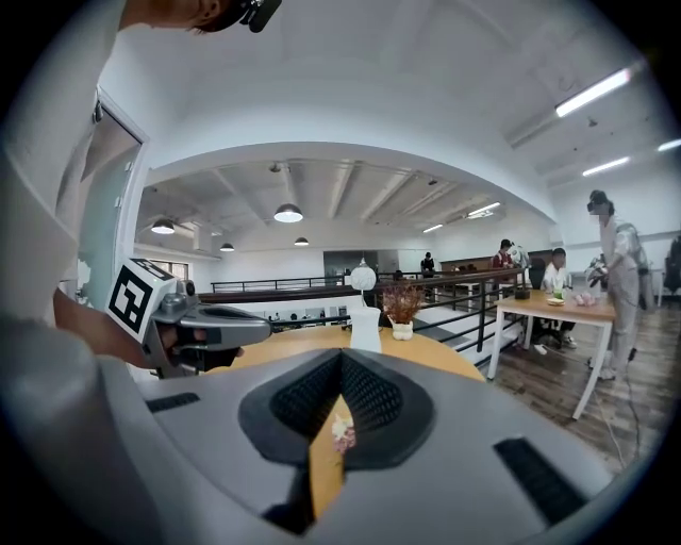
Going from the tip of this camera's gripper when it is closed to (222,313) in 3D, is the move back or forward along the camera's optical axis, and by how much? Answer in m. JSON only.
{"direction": "forward", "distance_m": 0.066}

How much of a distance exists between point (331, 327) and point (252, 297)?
1.803 feet

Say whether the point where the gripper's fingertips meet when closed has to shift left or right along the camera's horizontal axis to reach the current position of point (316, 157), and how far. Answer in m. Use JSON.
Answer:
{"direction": "left", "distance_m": 0.196}

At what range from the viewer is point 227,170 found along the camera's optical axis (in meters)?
2.546

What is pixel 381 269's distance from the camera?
6.278 m

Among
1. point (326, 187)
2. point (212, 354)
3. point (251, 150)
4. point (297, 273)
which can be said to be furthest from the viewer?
point (297, 273)

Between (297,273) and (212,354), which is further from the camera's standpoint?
(297,273)

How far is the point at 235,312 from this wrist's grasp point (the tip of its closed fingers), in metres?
0.144

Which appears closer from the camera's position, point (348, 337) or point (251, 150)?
point (348, 337)

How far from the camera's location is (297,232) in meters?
5.670

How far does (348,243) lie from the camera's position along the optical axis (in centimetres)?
592.0

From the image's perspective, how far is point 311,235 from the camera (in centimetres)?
573.8

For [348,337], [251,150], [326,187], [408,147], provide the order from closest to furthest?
1. [348,337]
2. [251,150]
3. [408,147]
4. [326,187]

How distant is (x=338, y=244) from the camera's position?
19.251 ft

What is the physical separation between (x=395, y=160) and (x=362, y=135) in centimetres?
37.2

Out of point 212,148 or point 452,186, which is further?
point 452,186

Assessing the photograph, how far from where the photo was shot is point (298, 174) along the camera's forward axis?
129.09 inches

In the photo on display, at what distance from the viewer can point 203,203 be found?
3.330m

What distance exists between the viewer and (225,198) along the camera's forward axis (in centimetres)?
339.9

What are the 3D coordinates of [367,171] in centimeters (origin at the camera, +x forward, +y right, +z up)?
(342.6, 64.0, 235.6)

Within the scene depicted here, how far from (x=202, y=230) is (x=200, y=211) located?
1053 mm

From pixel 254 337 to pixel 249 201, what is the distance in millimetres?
4877

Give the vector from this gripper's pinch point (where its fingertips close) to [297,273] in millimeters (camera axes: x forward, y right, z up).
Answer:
(5644, -1584, -28)

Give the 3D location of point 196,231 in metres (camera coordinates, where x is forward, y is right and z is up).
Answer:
(3.045, -3.504, 0.955)

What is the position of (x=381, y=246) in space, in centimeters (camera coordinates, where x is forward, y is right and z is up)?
(611.9, 159.8, 95.8)

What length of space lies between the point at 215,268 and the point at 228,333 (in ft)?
22.811

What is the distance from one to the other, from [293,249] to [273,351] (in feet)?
17.738
